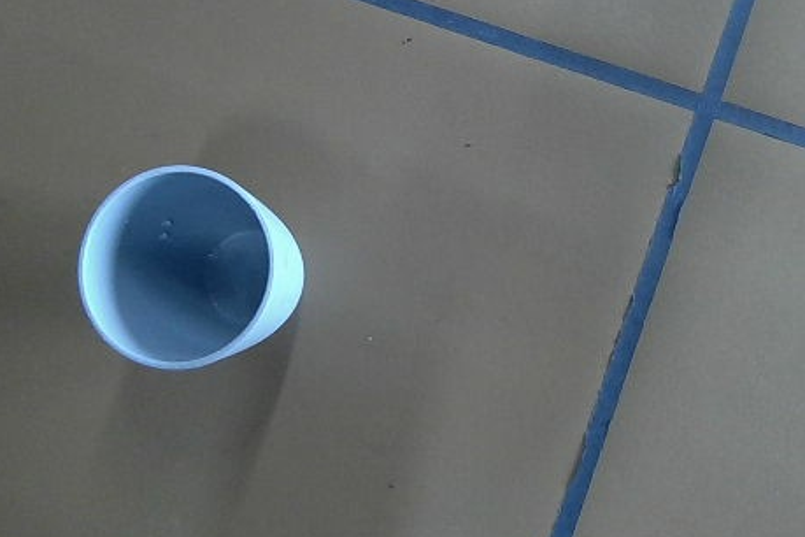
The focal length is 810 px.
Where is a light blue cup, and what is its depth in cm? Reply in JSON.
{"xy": [190, 269], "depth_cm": 41.0}
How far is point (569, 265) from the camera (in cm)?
41.1
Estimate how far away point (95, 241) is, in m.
0.327
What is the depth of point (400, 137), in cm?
42.3
